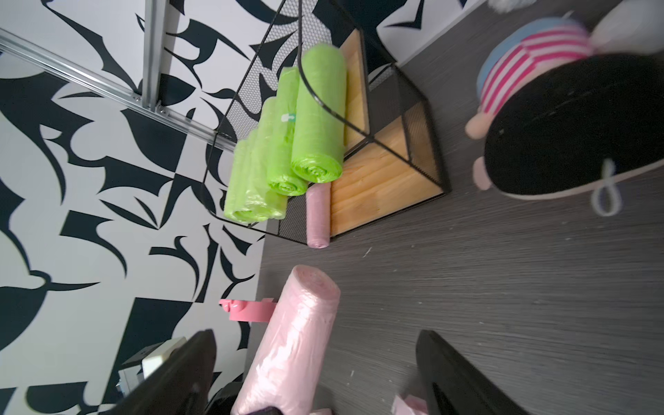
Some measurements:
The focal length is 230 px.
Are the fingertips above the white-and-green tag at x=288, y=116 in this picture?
No.
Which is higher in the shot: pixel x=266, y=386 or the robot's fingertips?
The robot's fingertips.
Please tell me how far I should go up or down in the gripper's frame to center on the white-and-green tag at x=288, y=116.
5.8cm up.
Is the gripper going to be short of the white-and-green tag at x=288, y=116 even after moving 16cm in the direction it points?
Yes.
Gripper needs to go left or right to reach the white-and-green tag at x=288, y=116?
Left.
